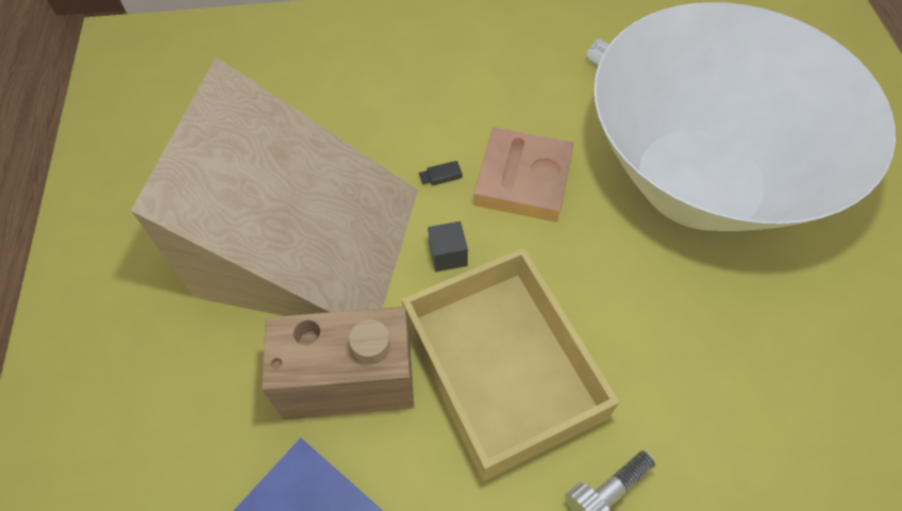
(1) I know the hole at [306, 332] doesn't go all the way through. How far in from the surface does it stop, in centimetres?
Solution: 2.1
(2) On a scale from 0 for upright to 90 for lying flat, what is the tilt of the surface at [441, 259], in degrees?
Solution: 1
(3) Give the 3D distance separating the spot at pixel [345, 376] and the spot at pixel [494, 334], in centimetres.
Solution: 14.7
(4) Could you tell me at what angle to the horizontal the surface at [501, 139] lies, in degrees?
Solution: 0
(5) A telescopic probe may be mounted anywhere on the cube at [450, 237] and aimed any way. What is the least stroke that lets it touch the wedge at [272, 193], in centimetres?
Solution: 2.4
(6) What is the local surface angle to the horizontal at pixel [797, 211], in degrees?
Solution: 59
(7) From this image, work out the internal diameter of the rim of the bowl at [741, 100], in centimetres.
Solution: 24.7
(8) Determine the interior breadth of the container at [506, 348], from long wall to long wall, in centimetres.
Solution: 10.4
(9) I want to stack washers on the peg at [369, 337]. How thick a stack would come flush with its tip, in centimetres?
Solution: 1.6
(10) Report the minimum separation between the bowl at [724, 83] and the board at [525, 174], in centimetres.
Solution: 4.8
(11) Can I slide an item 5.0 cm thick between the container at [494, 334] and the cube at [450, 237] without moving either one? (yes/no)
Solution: No.
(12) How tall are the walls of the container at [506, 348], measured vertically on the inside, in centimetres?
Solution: 3.7
